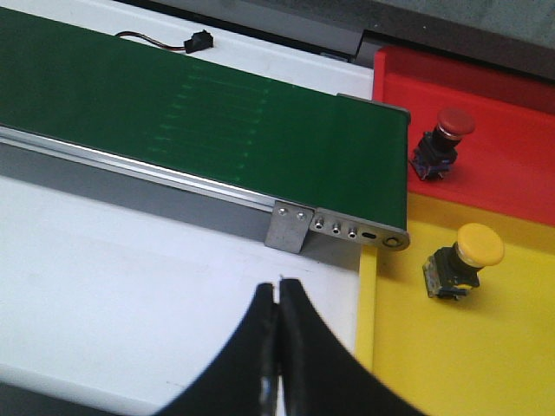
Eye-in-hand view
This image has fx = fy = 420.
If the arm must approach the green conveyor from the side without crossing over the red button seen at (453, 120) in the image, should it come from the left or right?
left

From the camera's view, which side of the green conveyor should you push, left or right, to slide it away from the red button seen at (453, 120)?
right

